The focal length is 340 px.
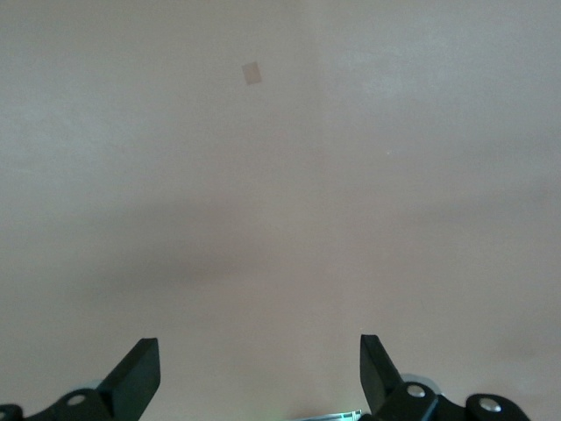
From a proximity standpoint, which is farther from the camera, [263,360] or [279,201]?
[263,360]

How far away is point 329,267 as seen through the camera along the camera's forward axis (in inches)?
23.02

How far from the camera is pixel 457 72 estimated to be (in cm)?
51.0

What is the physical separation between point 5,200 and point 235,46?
1.453ft

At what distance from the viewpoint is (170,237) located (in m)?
0.57

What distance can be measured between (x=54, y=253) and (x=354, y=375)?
579 millimetres

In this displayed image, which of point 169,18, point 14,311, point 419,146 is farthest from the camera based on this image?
point 14,311

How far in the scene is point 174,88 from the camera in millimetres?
509

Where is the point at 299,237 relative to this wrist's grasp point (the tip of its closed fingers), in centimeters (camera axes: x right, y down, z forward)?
(3.7, -2.4, 40.6)

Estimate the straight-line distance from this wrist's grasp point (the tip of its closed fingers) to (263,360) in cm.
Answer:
51.1

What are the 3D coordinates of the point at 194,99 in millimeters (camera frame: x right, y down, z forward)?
(-135, -174, 513)

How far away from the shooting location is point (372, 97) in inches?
20.38

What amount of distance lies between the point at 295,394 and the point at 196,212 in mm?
397

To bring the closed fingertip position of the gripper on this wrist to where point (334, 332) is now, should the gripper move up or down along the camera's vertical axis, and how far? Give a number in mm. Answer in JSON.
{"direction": "down", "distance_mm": 153}

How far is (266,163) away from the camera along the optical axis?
1.769 feet

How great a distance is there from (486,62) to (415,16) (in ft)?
0.43

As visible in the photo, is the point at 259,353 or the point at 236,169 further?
the point at 259,353

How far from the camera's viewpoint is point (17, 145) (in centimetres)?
52.5

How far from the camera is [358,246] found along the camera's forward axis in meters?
0.58

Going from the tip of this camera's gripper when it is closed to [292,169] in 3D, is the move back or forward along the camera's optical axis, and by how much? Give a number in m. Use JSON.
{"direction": "forward", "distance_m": 0.378}

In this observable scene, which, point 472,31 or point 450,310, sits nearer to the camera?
point 472,31

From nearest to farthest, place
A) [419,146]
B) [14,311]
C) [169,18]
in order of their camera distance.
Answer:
[169,18]
[419,146]
[14,311]

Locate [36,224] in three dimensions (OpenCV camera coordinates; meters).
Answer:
(-0.408, 0.018, 0.556)

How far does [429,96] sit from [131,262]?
1.814 feet

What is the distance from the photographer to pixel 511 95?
0.52m

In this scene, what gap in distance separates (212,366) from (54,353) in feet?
0.95

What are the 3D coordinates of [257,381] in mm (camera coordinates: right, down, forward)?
(-49, 316, 640)
